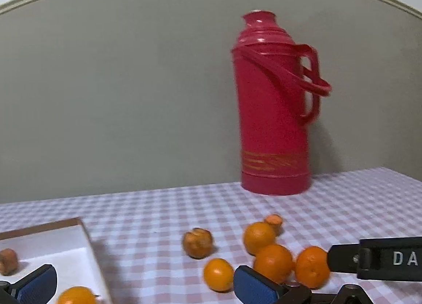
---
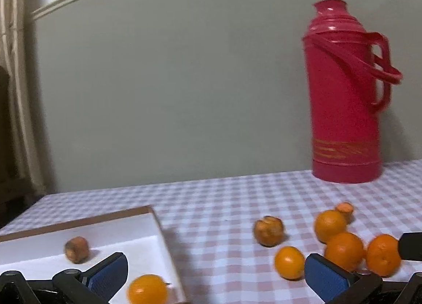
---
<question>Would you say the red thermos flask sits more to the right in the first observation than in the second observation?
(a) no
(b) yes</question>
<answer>(a)</answer>
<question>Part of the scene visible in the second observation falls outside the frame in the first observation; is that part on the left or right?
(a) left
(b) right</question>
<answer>(a)</answer>
